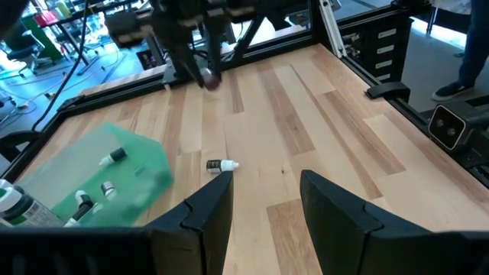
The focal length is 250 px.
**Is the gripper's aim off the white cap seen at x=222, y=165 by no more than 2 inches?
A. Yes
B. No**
B

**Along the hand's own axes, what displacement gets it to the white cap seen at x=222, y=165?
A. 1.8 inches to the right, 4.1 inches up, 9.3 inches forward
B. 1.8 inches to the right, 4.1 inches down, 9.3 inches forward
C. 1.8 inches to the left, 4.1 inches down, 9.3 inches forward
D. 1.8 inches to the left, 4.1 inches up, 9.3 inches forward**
C

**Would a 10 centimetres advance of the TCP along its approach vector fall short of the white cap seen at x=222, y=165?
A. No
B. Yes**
B

